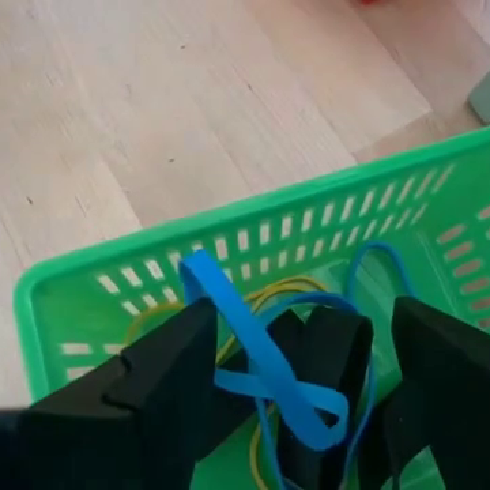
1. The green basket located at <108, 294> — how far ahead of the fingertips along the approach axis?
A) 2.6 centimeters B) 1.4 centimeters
A
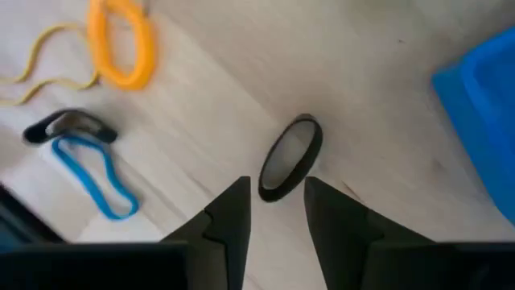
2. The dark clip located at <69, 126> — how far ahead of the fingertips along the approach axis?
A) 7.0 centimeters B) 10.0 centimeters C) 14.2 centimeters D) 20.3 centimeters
A
